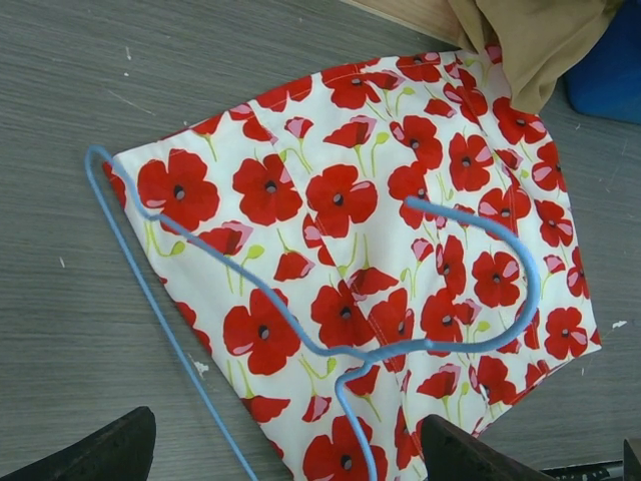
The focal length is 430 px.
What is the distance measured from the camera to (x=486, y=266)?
42.1 cm

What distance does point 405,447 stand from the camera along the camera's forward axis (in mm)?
331

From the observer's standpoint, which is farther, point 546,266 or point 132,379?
point 546,266

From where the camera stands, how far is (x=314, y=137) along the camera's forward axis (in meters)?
0.35

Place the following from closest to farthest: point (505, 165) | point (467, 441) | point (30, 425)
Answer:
point (467, 441), point (30, 425), point (505, 165)

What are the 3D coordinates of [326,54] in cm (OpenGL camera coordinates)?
(0.4, 15.1, -35.2)

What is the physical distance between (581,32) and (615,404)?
0.39 metres

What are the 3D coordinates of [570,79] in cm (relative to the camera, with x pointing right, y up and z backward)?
(27.8, 17.9, -49.6)

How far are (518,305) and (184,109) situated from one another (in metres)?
0.35

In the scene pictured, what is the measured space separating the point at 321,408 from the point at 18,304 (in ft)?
0.72

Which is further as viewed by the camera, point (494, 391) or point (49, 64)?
point (494, 391)

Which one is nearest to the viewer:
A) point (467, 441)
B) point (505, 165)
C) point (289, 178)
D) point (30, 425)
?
point (467, 441)

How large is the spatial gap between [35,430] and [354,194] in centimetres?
28.0

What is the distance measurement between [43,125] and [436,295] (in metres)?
0.32

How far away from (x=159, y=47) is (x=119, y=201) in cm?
11.2

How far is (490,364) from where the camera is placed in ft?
1.32

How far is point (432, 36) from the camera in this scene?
0.42m

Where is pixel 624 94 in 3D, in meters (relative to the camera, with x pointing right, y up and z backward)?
(0.314, 0.151, -0.464)

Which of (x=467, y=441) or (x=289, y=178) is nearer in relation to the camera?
(x=467, y=441)

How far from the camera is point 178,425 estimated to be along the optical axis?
11.62 inches

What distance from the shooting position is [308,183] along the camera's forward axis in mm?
347

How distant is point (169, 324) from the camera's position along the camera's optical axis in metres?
0.30

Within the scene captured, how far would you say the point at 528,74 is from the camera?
411 millimetres
